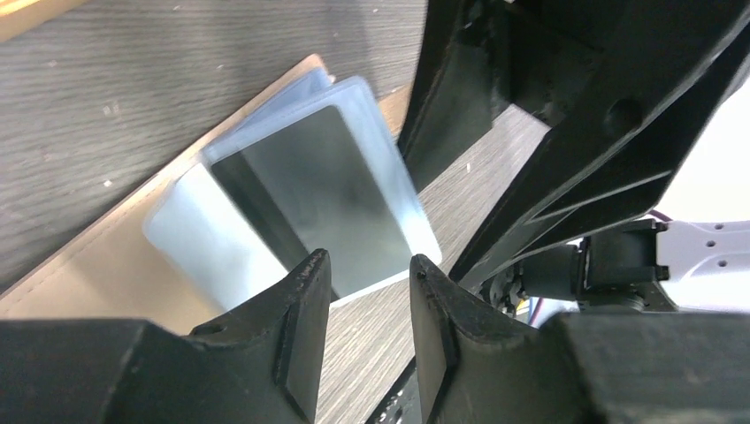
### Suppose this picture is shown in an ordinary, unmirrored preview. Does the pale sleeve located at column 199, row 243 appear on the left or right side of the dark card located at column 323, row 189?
left

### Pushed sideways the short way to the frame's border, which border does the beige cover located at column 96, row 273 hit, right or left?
left

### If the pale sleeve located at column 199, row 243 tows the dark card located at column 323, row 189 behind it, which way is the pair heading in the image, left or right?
left

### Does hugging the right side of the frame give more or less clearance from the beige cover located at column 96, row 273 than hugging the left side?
more

